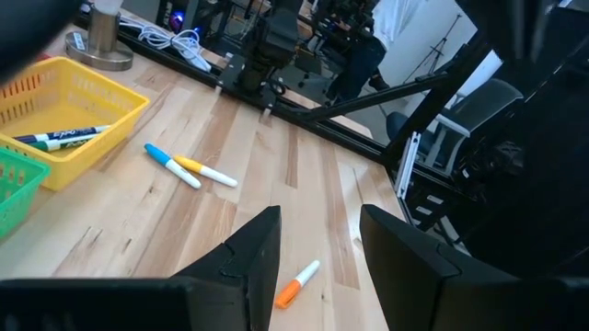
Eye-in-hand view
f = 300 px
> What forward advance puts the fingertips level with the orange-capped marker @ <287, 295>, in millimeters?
153 mm forward.
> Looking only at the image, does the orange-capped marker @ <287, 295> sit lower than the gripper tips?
Yes.
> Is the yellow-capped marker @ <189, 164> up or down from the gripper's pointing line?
In the gripper frame, pointing straight at the yellow-capped marker @ <189, 164> requires the gripper to move down.
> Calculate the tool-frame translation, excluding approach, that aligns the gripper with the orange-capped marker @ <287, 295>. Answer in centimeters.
It's 2.0 cm to the left and 17.9 cm down in the gripper's frame.
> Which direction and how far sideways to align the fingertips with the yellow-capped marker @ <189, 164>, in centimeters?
15.1 cm to the left or so.
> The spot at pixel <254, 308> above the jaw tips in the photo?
No.
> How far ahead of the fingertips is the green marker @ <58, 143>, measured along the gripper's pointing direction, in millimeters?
208 mm ahead.
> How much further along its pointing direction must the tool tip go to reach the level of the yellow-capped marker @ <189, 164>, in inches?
About 10.6 in, forward only.
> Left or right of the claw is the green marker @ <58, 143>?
The green marker @ <58, 143>? left.
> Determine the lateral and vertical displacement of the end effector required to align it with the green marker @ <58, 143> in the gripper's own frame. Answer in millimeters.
To line the gripper up with the green marker @ <58, 143> in its own frame, it should move 266 mm to the left and 28 mm down.
